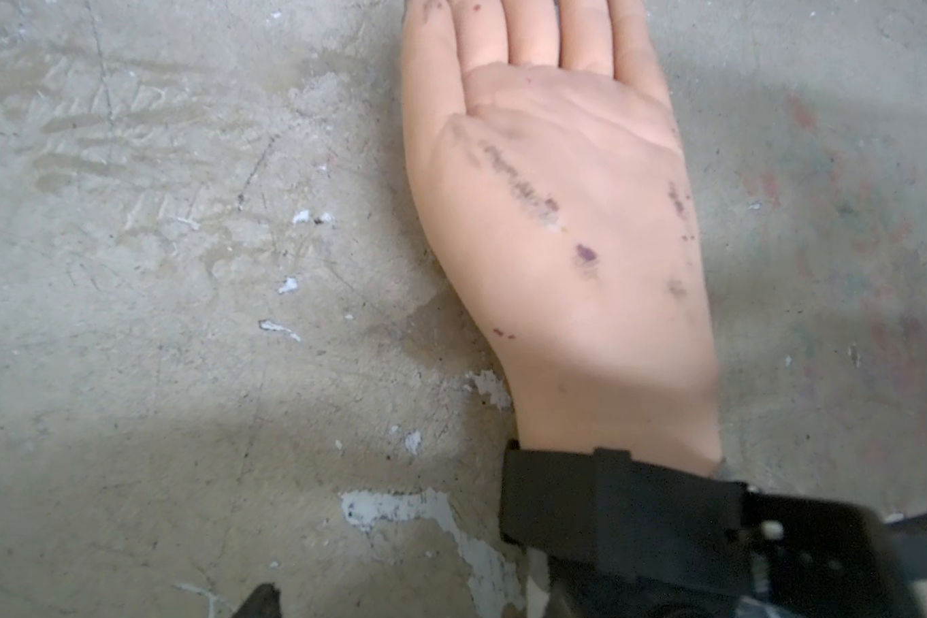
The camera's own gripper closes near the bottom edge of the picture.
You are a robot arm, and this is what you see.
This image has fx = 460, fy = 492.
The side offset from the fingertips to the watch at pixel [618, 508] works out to 4.1cm to the right.
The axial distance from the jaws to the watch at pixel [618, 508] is 0.8cm.
